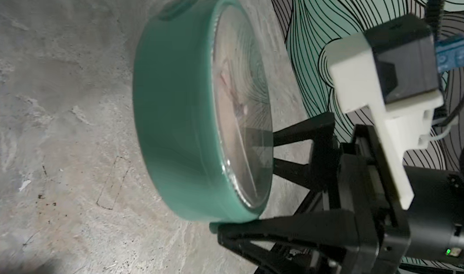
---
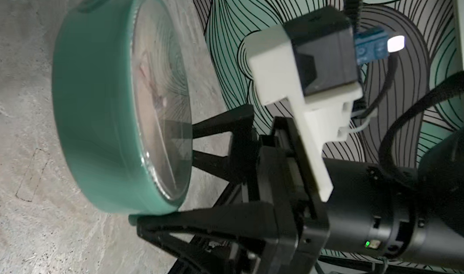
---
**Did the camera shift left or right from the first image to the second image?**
right

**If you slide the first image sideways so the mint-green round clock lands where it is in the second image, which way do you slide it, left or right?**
left

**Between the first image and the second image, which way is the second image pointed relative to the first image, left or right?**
right

